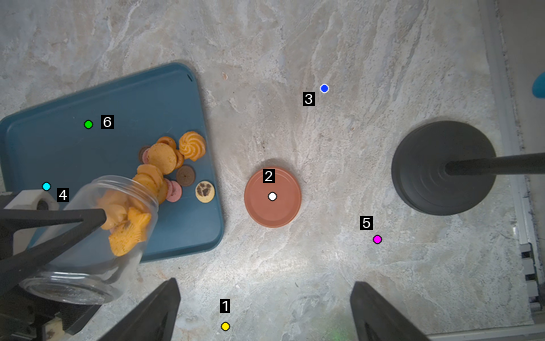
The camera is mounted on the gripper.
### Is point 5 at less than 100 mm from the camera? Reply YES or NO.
NO

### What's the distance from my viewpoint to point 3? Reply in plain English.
In camera coordinates, point 3 has a depth of 272 mm.

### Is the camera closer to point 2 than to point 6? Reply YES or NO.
YES

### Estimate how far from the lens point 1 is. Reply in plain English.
The camera is separated from point 1 by 308 mm.

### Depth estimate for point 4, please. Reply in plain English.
From the lens, point 4 is about 334 mm away.

